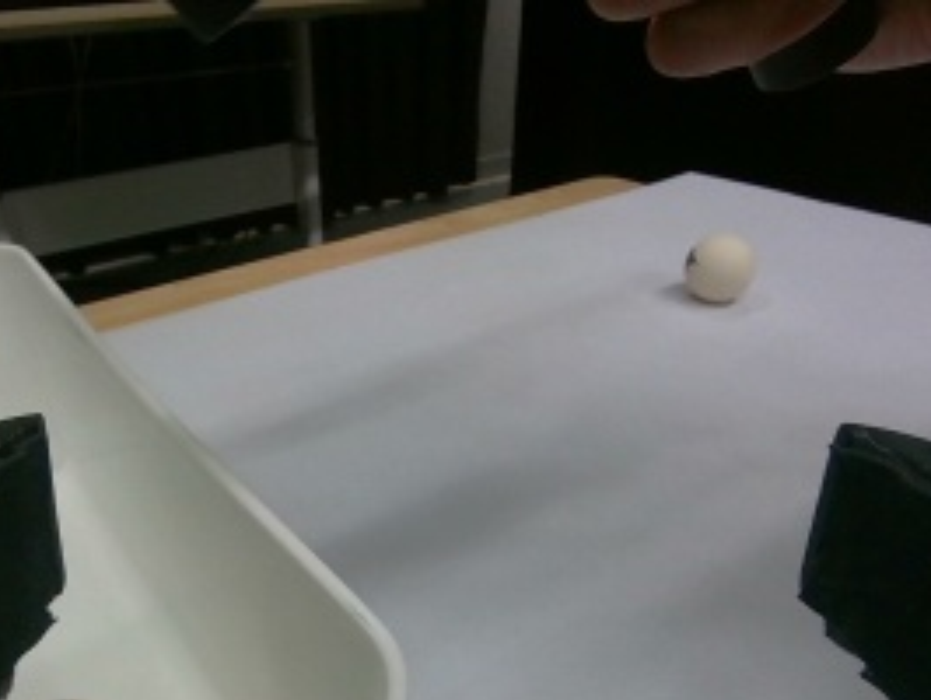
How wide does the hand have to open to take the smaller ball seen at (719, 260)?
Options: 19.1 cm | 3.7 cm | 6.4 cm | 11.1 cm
3.7 cm
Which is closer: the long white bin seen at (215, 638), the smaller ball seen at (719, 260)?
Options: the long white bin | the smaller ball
the long white bin
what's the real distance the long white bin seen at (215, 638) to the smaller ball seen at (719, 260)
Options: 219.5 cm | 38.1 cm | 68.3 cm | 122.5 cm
38.1 cm
